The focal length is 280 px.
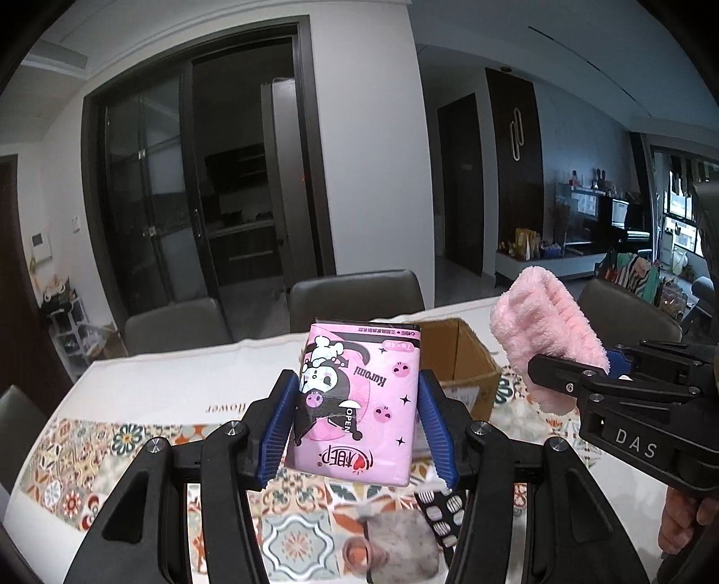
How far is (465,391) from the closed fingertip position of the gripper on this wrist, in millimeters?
193

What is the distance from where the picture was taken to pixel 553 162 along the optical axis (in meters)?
2.122

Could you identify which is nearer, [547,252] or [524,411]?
[524,411]

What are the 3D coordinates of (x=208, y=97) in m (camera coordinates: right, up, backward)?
(-1.649, 2.327, -2.092)

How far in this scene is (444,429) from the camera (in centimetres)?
7.6

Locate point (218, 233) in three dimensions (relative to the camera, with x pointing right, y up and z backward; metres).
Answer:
(-1.663, 0.867, -2.965)

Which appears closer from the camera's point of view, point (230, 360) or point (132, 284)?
point (230, 360)

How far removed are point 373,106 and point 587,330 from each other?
1.467m

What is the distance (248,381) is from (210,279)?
1161mm

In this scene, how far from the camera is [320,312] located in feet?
2.416

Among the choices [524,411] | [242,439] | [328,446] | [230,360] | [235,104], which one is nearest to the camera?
[242,439]

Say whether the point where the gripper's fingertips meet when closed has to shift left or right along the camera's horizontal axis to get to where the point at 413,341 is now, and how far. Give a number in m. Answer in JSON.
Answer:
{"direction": "right", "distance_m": 0.024}

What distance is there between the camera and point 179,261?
4.594ft

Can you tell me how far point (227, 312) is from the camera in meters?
2.546

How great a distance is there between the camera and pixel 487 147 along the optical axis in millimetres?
2148

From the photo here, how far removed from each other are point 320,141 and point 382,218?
1.703ft

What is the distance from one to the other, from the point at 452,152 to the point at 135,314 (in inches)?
140.63

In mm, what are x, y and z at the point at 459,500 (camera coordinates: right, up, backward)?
(108, -204, -222)

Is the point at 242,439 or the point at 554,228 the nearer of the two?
the point at 242,439

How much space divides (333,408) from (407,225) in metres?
1.453

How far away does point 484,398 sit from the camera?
280 millimetres

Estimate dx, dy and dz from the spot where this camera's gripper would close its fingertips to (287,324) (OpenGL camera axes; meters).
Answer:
(-0.565, -0.117, -2.098)

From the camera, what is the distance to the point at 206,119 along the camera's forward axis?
8.153ft

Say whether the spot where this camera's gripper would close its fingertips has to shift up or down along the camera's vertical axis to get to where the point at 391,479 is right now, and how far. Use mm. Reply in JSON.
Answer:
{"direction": "down", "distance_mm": 30}

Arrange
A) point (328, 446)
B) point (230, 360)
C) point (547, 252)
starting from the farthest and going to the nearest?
point (547, 252)
point (230, 360)
point (328, 446)

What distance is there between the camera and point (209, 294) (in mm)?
1490

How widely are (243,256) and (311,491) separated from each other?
3219 millimetres
